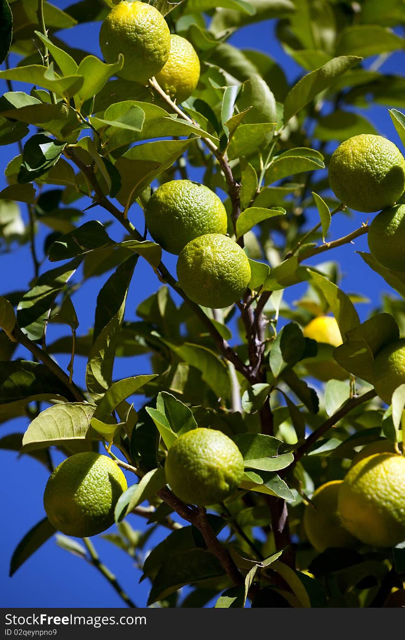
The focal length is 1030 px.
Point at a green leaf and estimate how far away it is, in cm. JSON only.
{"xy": [107, 329], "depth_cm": 78.7}
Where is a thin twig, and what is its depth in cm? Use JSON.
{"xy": [48, 363], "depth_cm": 82.7}
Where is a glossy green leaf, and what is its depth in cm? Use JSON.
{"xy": [43, 299], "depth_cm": 86.4}
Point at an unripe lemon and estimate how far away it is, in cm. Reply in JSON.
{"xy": [83, 494], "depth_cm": 71.6}
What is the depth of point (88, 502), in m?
0.718
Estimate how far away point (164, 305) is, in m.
1.056
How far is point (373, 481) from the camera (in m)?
0.733
